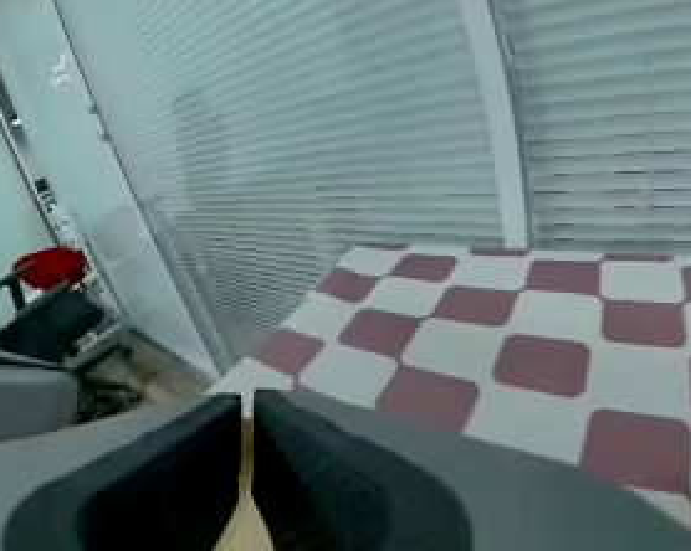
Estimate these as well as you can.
- Looking at this photo, what's the depth of point (x=80, y=33) (centimetres)?
- around 73.8 cm
- Would point (x=331, y=259) be more than 40 cm from the camera in this shot? Answer yes or no.
- yes
- dist point (x=155, y=167) to point (x=115, y=281) (centimetres)?
- around 106.2 cm
- What's the distance to point (x=510, y=363) from the camera position (centimetres)?
- around 35.7 cm
- Find the distance between point (x=331, y=259) and point (x=500, y=361). [centimetres]
- around 43.8 cm
